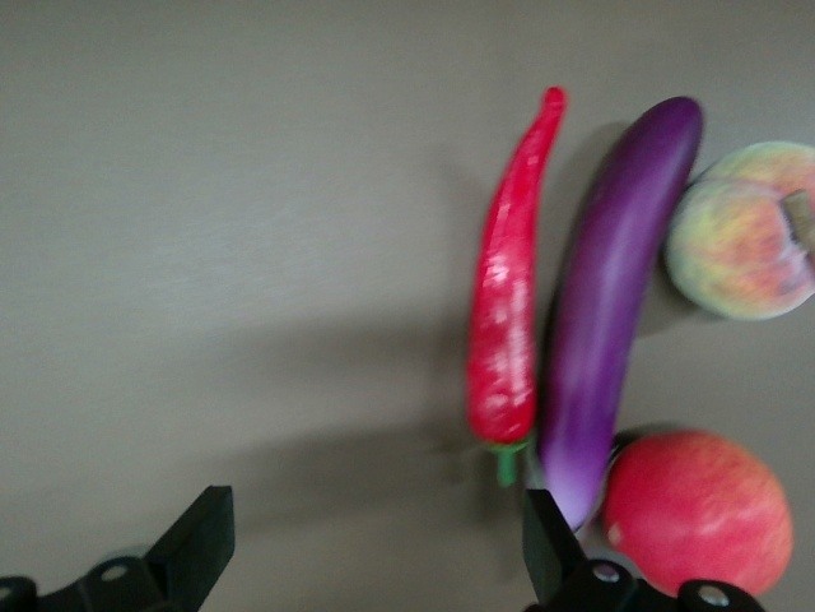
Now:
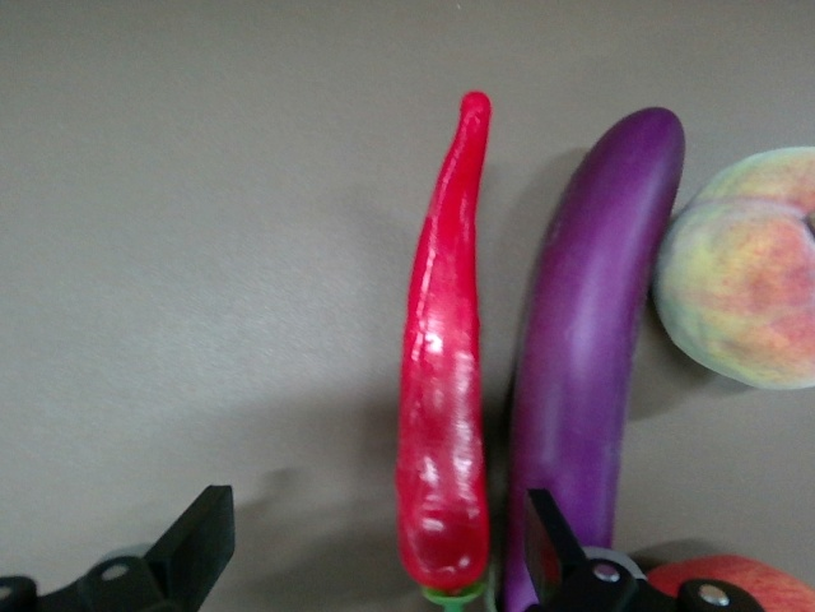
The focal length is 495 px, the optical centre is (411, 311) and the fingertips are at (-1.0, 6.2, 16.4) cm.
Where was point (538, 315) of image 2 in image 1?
[579, 257]
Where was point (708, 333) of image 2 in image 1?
[701, 277]
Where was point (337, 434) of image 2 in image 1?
[420, 336]
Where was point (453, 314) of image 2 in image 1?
[517, 254]
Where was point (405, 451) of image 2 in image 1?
[476, 351]
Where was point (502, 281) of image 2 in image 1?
[551, 226]
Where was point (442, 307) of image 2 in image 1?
[508, 249]
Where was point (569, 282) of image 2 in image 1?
[605, 234]
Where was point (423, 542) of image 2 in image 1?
[486, 411]
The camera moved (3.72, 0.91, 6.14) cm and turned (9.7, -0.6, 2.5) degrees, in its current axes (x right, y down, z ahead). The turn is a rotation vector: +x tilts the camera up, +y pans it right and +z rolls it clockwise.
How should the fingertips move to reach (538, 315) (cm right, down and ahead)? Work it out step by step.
In image 1: (579, 257)
Lens distortion: small
Without the rotation = (579, 257) rotated by (-9.7, 0.6, -2.5) degrees = (583, 334)
Disparity in x = 583 − 538 = 45 px
Pixels from centre = 583 − 411 = 172 px
Depth = (focal length × move right − pixels from centre × move ahead) / disparity = (495 × 3.72 − 172 × 6.14) / 45 = (1841.4 − 1056.08) / 45 = 785.32 / 45 = 17.5 cm
Right of the camera = (x − centre x) × depth / focal length = (538 − 411) × 17.5 / 495 = 4.5 cm
Down from the camera = (y − centre y) × depth / focal length = (315 − 311) × 17.5 / 495 = 0.1 cm
From the fingertips = (right, down, depth) − fingertips = (4.5, 0.1, 17.5) − (-1.0, 6.2, 16.4) = (5.5, -6.1, 1.1) cm
Between the fingers? no
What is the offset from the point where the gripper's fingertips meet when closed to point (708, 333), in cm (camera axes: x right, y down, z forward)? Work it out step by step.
In image 1: (701, 277)
Lens distortion: small
Without the rotation = (701, 277) rotated by (-9.7, 0.6, -2.5) degrees = (708, 348)
Disparity in y = 348 − 333 = 15 px
Pixels from centre = 348 − 311 = 37 px
Depth = (focal length × move down − pixels from centre × move ahead) / disparity = (495 × 0.91 − 37 × 6.14) / 15 = (450.45 − 227.18) / 15 = 223.27 / 15 = 14.9 cm
Right of the camera = (x − centre x) × depth / focal length = (708 − 411) × 14.9 / 495 = 8.9 cm
Down from the camera = (y − centre y) × depth / focal length = (333 − 311) × 14.9 / 495 = 0.7 cm
From the fingertips = (right, down, depth) − fingertips = (8.9, 0.7, 14.9) − (-1.0, 6.2, 16.4) = (9.9, -5.5, -1.5) cm
Between the fingers? no
